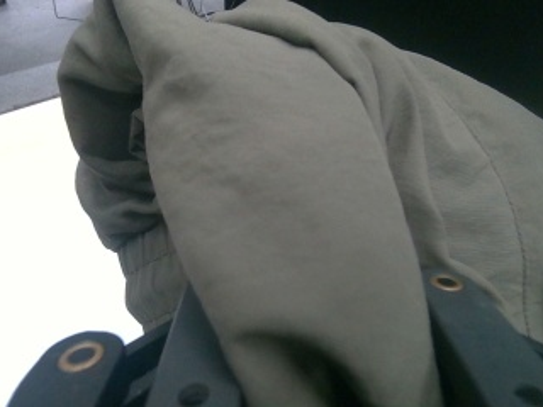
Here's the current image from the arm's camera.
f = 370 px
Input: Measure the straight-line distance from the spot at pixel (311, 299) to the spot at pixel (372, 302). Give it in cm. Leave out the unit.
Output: 1
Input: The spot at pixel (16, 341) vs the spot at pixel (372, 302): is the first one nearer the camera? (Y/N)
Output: N
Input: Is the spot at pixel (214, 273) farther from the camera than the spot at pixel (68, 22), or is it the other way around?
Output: spot at pixel (68, 22)
